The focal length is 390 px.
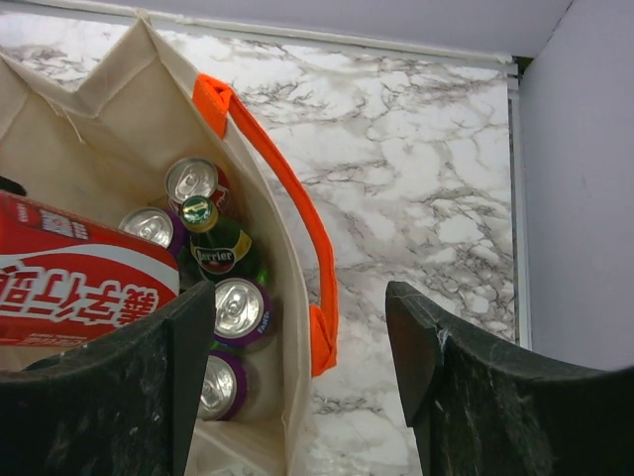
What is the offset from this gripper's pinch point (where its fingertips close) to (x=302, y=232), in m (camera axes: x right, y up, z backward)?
(-0.014, 0.027, -0.349)

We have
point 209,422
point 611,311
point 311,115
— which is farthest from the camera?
point 311,115

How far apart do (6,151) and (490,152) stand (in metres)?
0.54

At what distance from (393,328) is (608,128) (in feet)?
1.42

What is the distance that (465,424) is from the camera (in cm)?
7.4

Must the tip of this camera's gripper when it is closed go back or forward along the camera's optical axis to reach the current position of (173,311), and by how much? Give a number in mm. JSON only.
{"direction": "back", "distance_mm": 40}

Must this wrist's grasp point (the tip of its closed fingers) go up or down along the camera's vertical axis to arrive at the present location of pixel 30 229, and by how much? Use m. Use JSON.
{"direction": "up", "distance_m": 0.022}

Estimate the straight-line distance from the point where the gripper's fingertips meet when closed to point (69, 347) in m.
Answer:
0.13

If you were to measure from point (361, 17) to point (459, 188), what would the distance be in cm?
30.2

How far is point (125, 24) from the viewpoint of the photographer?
608mm

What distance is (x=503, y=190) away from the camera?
52.5 cm

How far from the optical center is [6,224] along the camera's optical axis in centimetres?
14.8

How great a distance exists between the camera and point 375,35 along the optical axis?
24.01 inches

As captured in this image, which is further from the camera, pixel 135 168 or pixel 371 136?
pixel 371 136

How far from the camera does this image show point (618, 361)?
358 millimetres

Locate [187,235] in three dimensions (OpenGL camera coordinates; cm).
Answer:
(-13.0, 0.4, -38.6)

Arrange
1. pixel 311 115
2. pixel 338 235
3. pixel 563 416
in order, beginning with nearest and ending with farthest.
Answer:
pixel 563 416 < pixel 338 235 < pixel 311 115

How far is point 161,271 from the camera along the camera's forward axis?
0.714 feet

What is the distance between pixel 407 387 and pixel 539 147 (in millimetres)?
549

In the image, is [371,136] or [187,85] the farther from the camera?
[371,136]

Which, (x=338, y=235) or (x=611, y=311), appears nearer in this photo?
(x=611, y=311)

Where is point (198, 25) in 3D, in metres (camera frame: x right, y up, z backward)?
(-0.190, 0.338, -0.610)

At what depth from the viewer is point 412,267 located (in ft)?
1.60

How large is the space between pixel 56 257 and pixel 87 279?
17mm

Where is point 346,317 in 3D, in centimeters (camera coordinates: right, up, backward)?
(3.3, -9.3, -46.7)

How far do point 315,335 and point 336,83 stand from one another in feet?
1.52

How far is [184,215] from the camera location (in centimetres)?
30.2
